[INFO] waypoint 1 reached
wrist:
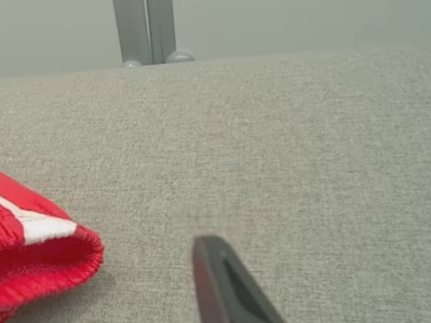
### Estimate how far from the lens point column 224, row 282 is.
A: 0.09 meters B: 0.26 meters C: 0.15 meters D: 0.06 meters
A

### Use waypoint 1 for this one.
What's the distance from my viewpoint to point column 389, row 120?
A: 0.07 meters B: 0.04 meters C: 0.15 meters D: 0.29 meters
D

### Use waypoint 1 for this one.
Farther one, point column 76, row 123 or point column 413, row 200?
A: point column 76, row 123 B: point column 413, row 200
A

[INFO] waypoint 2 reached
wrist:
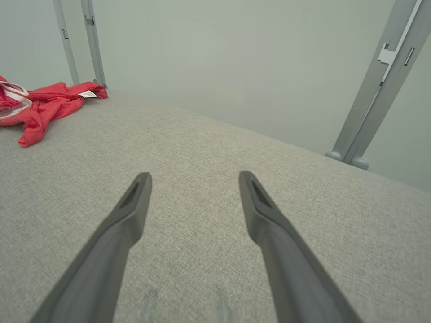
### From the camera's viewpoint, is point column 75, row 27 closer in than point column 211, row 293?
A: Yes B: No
B

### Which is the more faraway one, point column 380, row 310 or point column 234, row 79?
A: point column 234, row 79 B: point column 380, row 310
A

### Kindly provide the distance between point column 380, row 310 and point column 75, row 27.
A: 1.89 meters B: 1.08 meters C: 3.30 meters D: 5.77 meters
B

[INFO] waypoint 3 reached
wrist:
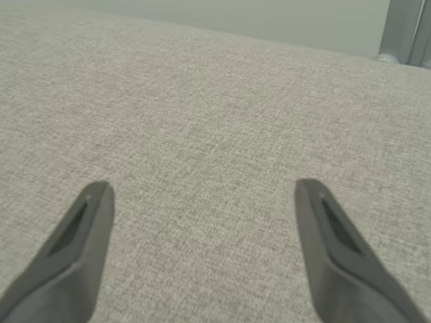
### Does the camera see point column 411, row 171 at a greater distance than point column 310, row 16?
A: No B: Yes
A

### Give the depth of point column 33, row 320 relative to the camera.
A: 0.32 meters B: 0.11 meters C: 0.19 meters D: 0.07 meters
D

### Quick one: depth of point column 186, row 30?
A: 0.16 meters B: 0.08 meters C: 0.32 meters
C

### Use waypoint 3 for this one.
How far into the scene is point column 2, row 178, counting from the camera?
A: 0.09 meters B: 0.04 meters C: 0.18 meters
C

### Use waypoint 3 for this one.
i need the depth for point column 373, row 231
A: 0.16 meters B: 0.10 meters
A

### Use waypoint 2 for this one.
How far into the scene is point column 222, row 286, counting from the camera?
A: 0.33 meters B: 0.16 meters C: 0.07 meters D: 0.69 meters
B

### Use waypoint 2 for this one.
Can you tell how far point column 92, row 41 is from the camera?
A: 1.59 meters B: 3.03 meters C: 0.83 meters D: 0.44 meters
C

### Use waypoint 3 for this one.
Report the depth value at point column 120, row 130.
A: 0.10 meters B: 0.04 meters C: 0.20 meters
C

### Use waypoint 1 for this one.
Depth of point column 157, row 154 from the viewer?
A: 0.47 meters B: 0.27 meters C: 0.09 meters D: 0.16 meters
B

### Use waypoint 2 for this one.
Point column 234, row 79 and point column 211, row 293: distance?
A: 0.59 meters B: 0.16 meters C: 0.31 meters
A

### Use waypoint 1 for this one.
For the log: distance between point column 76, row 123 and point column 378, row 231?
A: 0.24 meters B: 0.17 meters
B

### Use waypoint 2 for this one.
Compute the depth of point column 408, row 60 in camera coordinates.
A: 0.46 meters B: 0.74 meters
A

